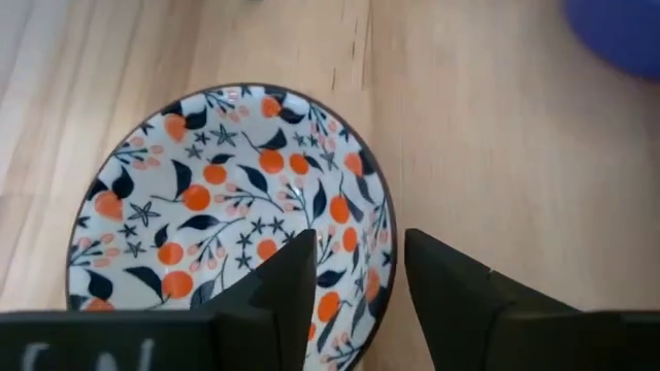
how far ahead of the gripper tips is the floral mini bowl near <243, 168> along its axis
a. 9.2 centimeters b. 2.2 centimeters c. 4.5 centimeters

c

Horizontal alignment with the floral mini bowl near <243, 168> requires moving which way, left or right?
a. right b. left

b

